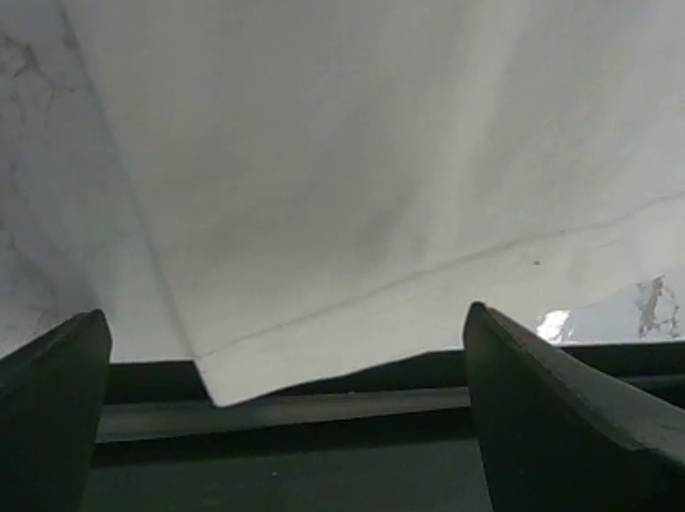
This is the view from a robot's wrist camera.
> Tell me how much more distant the spot at pixel (358, 349) is than the spot at pixel (237, 84).
55 mm, approximately.
> Measure the spot at pixel (146, 271) to the spot at pixel (237, 84), straight line.
Estimated: 45 mm.
> the depth at the spot at pixel (484, 398)?
About 137 mm from the camera.
